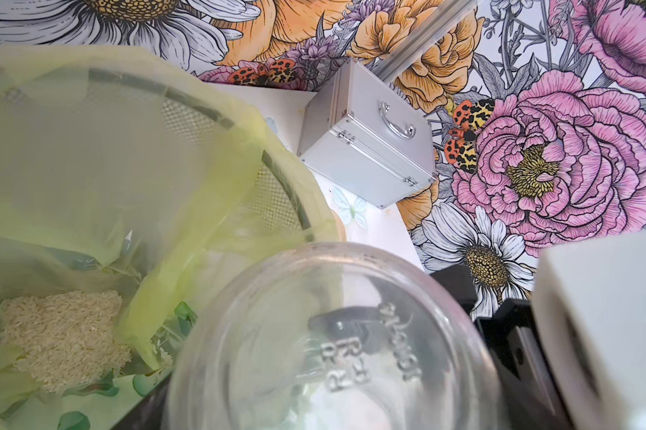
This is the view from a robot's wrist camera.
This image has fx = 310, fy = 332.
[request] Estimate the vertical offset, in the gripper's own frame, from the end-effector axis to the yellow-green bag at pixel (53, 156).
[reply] Up: 0.032 m.
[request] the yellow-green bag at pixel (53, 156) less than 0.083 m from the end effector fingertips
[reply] No.
